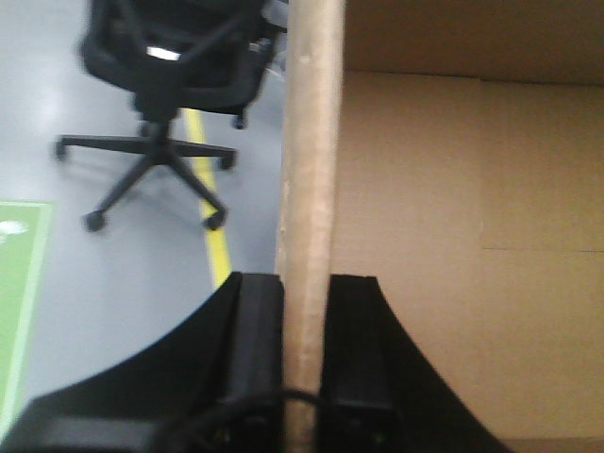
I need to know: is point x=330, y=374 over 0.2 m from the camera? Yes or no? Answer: No.
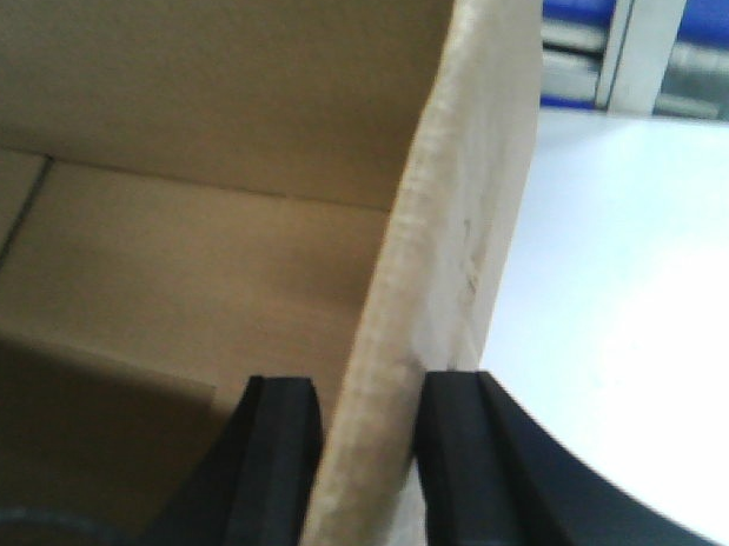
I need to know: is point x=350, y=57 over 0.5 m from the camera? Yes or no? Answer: No.
